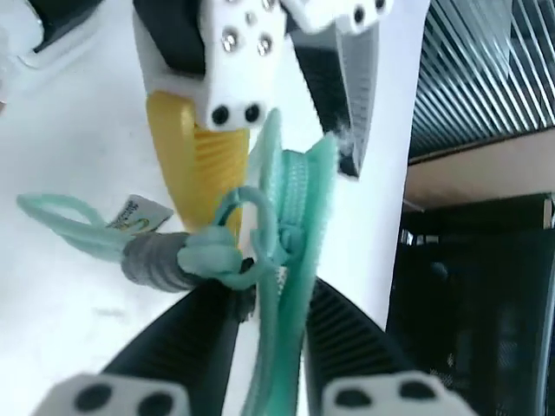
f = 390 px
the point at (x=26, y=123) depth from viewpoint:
25.3 centimetres.
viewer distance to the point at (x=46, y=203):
26.1 centimetres.
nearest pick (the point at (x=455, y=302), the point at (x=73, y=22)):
The point at (x=73, y=22).
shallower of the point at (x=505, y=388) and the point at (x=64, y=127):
The point at (x=64, y=127).
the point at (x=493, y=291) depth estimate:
54.5 centimetres.
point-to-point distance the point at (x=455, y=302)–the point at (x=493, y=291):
6.6 centimetres.
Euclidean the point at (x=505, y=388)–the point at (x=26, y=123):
56.3 centimetres.
